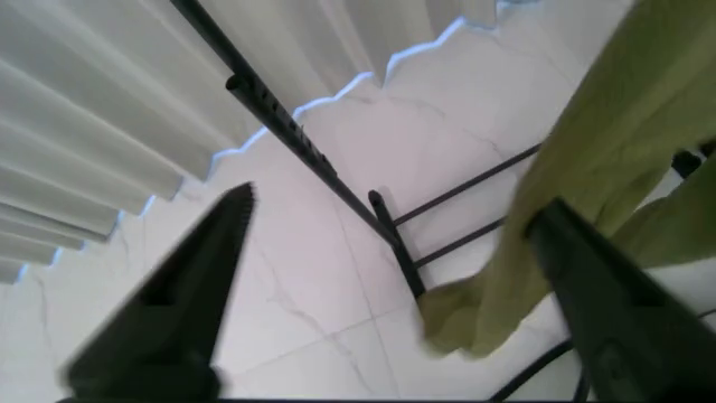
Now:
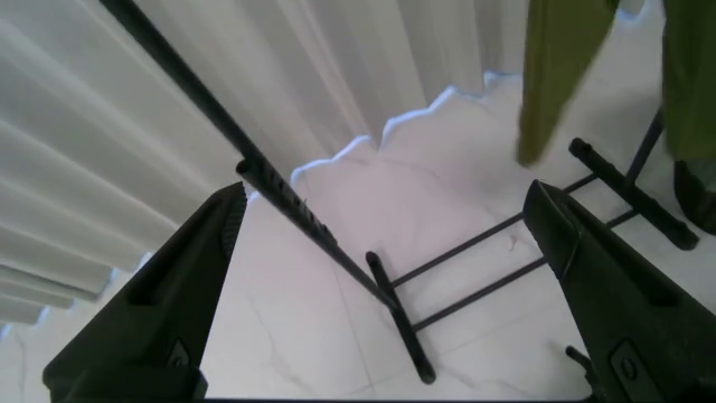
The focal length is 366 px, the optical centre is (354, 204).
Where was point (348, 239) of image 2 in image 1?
[350, 178]
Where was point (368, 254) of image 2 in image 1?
[371, 193]
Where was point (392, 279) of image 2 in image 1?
[394, 217]
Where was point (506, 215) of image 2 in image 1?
[512, 152]
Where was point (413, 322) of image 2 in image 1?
[414, 260]
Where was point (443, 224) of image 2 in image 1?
[447, 163]
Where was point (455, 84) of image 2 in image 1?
[465, 15]
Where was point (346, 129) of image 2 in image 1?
[348, 65]
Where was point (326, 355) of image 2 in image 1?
[329, 290]
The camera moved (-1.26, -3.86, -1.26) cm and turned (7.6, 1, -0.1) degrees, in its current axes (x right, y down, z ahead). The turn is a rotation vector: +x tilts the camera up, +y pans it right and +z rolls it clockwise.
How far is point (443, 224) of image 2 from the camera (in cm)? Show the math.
Match in image 1: (447, 163)
Lens distortion: small
Without the rotation = (447, 163) rotated by (-7.6, -1, 0.1) degrees = (440, 212)
Parallax in y = 212 - 224 = -12 px
Pixels from centre = 212 - 204 = 8 px
Depth = (focal length * move down - pixels from centre * move ahead) / parallax = (366 * (-3.86) - 8 * (-1.26)) / (-12) = (-1412.76 - (-10.08)) / (-12) = -1402.68 / (-12) = 116.9 cm
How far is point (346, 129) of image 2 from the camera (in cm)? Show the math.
Match in image 1: (348, 65)
Lens distortion: small
Without the rotation = (348, 65) rotated by (-7.6, -1, 0.1) degrees = (342, 118)
Parallax in y = 118 - 129 = -11 px
Pixels from centre = 118 - 204 = -86 px
Depth = (focal length * move down - pixels from centre * move ahead) / parallax = (366 * (-3.86) - (-86) * (-1.26)) / (-11) = (-1412.76 - 108.36) / (-11) = -1521.12 / (-11) = 138.3 cm
